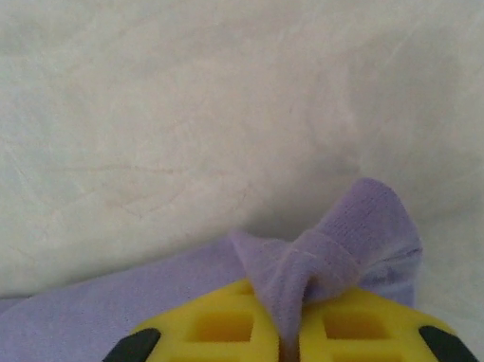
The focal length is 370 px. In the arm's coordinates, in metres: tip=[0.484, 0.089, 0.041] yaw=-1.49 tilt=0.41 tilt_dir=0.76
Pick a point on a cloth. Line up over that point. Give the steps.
Cloth: at (60, 331)
Where the gripper would land: (308, 248)
Offset right in the image ≈ -0.096 m
Offset up in the image ≈ -0.040 m
Image right, in the arm's axes = (cos(yaw), sin(yaw)) = (cos(-1.49), sin(-1.49)) = (0.081, -0.997)
Image up, in the arm's axes = (-sin(yaw), cos(yaw)) = (0.997, 0.081)
Move = offset right × image right + offset up × image up = -0.096 × (0.081, -0.997) + (-0.040) × (0.997, 0.081) = (-0.048, 0.092) m
Target = tip + move = (0.484, 0.089) + (-0.048, 0.092) = (0.436, 0.181) m
Length of the move = √((-0.048)² + 0.092²) = 0.104 m
Lined up already (within 0.02 m)? 0.104 ≥ 0.02, so no
